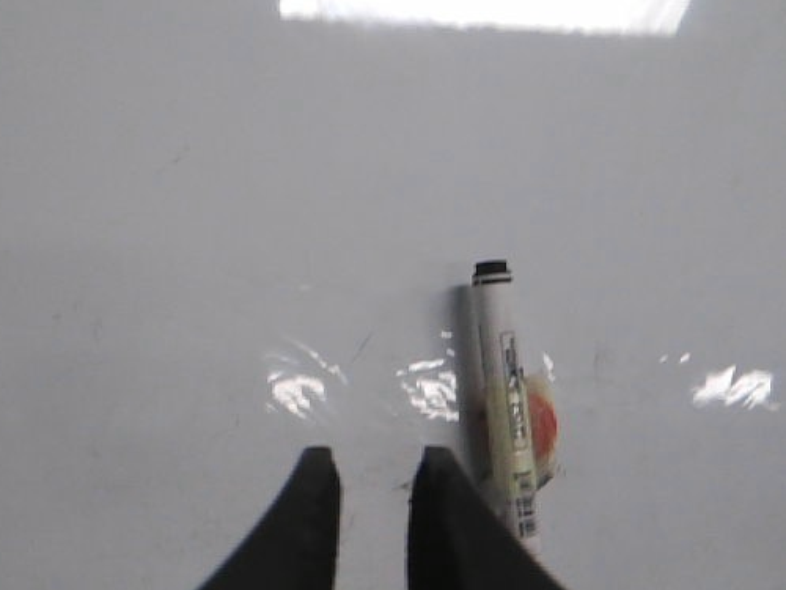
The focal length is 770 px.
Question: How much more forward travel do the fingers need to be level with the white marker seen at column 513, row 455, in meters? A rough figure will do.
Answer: 0.15 meters

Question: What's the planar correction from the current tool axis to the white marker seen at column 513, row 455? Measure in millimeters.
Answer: Right: 52 millimeters, down: 88 millimeters

